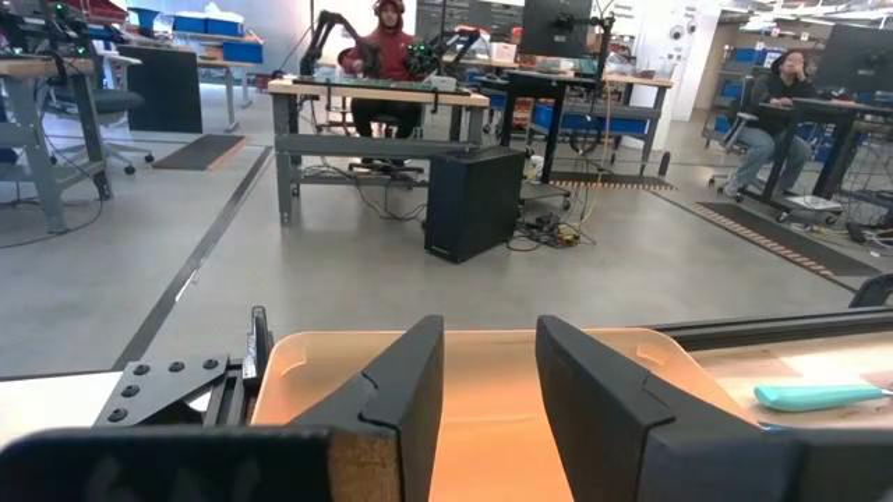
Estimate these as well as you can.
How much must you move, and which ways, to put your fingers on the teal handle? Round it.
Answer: Right by 0.24 m, then down by 0.16 m, then forward by 0.18 m.
